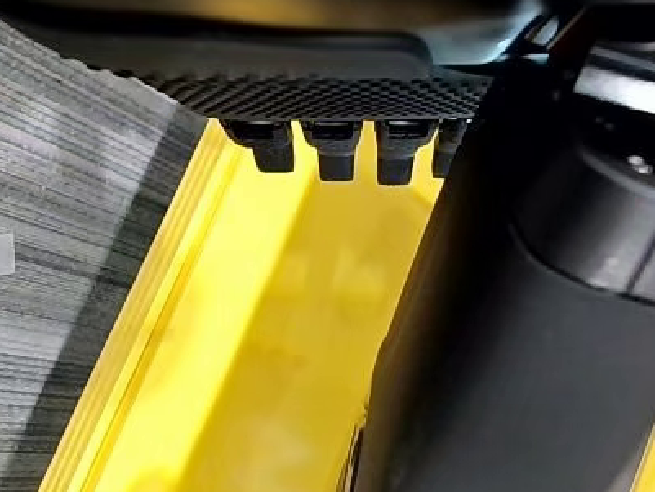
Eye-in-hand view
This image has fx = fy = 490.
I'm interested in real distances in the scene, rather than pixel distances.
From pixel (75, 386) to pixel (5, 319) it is 0.112 meters.
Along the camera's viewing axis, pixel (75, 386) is 0.593 meters out.
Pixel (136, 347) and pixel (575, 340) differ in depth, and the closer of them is pixel (575, 340).
